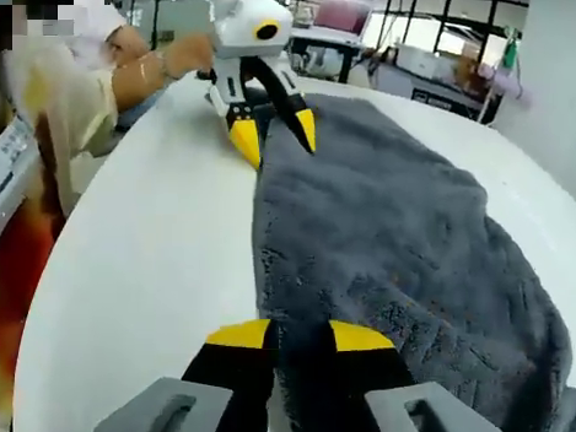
Input: Which has the larger distance to the camera, the spot at 461,125 or the spot at 274,195? Answer in a sentence.
Output: That's the spot at 461,125.
Input: How far back from the lens is the spot at 359,106? (in cm) Roughly is fine. Tell me briefly.
Output: Somewhere near 43cm.
Input: Does the spot at 421,93 sit beyond the 100cm mark from the camera?
Output: yes
Input: Can you measure the spot at 461,125 to the spot at 359,106? (in cm) Roughly is fine. Tell me briefly.
Output: Somewhere around 45cm.
Input: what is distance of the spot at 403,34 to the camera
(in cm) Roughly is fine. Tell me briefly.
Output: Estimated at 386cm.
Input: Is the spot at 461,11 farther from the camera than the spot at 118,363, or is it the other way around? Tell me briefly.
Output: The spot at 461,11.
